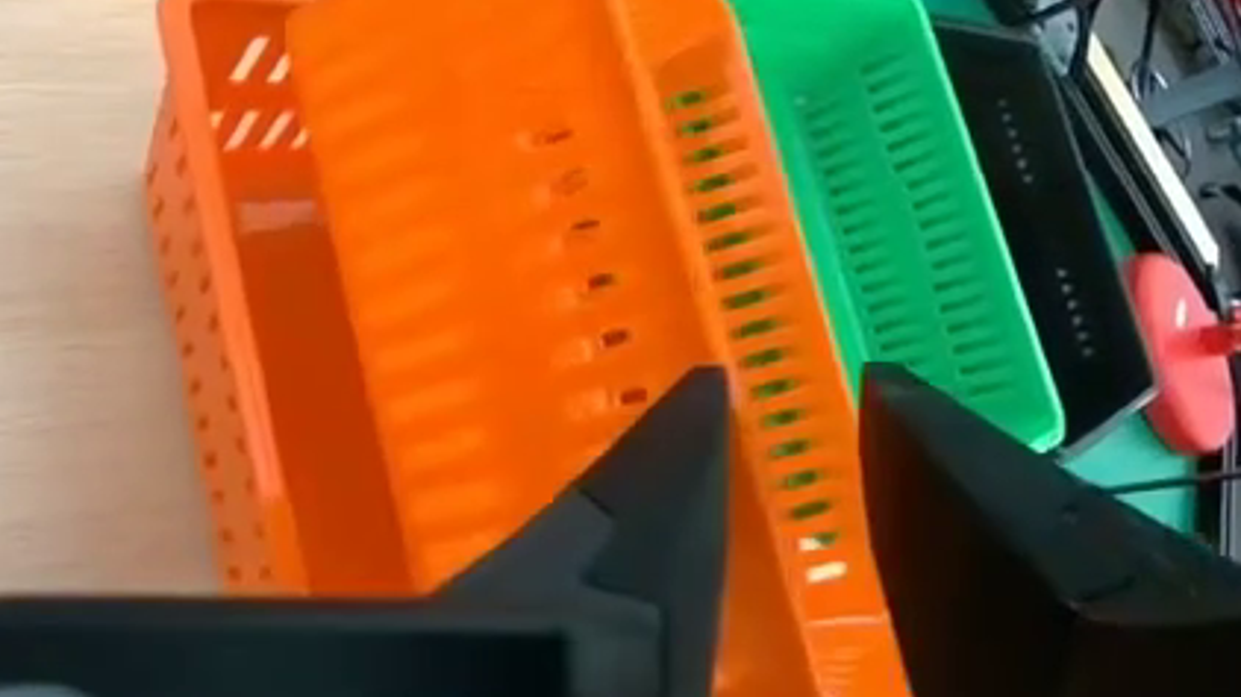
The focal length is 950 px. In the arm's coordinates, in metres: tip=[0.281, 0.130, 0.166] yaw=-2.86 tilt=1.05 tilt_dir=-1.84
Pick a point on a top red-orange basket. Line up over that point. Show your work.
Top red-orange basket: at (480, 172)
Going straight down, the gripper lands at: (334, 536)
Offset right in the image ≈ -0.022 m, after correcting for the viewing angle (in raw pixels, the point is right of the landing spot)
Offset up in the image ≈ 0.038 m
Image right, in the arm's axes = (cos(yaw), sin(yaw)) = (cos(-2.86), sin(-2.86)) = (-0.961, -0.278)
Image up, in the arm's axes = (-sin(yaw), cos(yaw)) = (0.278, -0.961)
Move = offset right * image right + offset up * image up = -0.022 * (-0.961, -0.278) + 0.038 * (0.278, -0.961) = (0.032, -0.030) m
Target = tip + move = (0.281, 0.130) + (0.032, -0.030) = (0.313, 0.100) m
Distance to move = sqrt(0.032^2 + (-0.030)^2) = 0.044 m
Already lined up (within 0.02 m)? 0.044 >= 0.02, so no
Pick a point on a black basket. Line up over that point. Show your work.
Black basket: at (1068, 266)
Going straight down, the gripper lands at: (334, 536)
Offset right in the image ≈ 0.305 m
Offset up in the image ≈ 0.152 m
Image right, in the arm's axes = (cos(yaw), sin(yaw)) = (cos(-2.86), sin(-2.86)) = (-0.961, -0.278)
Image up, in the arm's axes = (-sin(yaw), cos(yaw)) = (0.278, -0.961)
Move = offset right * image right + offset up * image up = 0.305 * (-0.961, -0.278) + 0.152 * (0.278, -0.961) = (-0.251, -0.231) m
Target = tip + move = (0.281, 0.130) + (-0.251, -0.231) = (0.030, -0.101) m
Distance to move = sqrt((-0.251)^2 + (-0.231)^2) = 0.341 m
Already lined up (within 0.02 m)? 0.341 >= 0.02, so no
